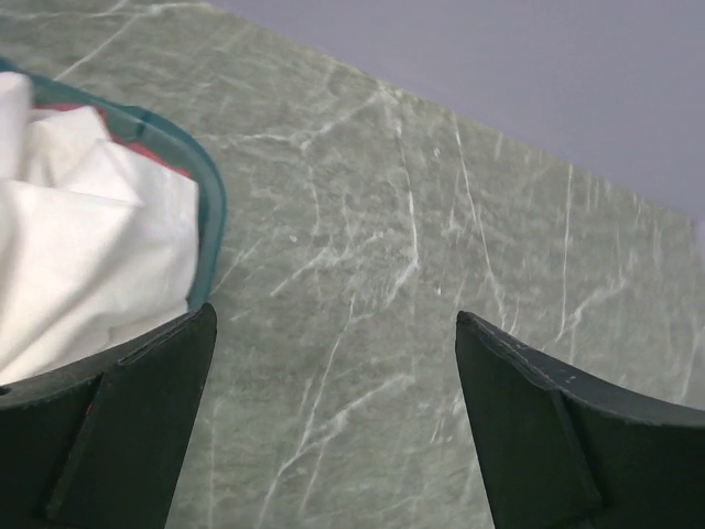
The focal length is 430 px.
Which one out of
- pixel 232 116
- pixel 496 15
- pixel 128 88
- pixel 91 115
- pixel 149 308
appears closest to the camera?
pixel 149 308

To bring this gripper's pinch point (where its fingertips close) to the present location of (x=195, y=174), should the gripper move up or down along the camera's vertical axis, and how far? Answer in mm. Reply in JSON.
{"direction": "up", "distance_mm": 88}

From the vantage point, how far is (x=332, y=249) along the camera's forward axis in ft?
1.49

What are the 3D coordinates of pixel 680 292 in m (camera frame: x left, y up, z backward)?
(-0.557, -0.043, -0.722)

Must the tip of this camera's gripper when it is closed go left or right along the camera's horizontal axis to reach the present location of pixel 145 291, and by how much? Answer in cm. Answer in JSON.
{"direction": "left", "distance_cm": 10.0}

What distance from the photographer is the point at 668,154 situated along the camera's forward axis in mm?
689

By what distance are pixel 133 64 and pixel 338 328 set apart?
0.34 m

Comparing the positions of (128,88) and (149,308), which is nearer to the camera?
(149,308)

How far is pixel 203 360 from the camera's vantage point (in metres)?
0.14

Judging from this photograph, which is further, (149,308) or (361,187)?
(361,187)

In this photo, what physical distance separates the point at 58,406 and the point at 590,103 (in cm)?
70.9

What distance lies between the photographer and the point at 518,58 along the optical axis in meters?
0.55

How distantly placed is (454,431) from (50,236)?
0.39 metres

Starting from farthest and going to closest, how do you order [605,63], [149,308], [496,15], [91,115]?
[605,63] > [496,15] > [91,115] > [149,308]

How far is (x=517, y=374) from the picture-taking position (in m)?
0.09

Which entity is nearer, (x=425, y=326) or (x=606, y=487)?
(x=606, y=487)

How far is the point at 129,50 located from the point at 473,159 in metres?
0.44

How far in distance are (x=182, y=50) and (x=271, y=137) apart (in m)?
0.13

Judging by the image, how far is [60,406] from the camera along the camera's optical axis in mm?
71

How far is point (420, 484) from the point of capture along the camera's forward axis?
15.87 inches

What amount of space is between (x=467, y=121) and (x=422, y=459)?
1.532 ft

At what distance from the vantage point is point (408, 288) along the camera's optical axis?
0.48 metres

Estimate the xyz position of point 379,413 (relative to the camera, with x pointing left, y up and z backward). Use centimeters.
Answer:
(-2.7, -14.0, -41.1)

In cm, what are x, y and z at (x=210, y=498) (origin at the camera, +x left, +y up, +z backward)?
(10.7, -17.7, -32.7)

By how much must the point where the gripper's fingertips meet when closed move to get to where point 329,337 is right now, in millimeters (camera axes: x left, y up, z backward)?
(14, -50, -267)

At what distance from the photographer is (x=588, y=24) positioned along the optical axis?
503 mm

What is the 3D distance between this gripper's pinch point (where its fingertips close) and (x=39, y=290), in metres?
0.13
